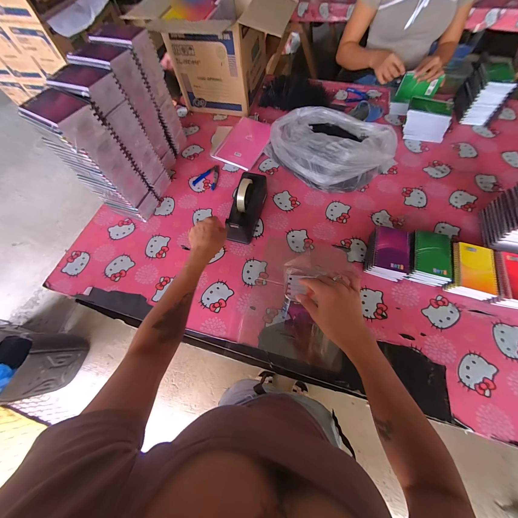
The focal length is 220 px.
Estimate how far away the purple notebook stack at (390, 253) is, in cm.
60.5
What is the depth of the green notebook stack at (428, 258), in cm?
59.6
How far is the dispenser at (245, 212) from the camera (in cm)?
66.5
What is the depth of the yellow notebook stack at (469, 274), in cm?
57.7
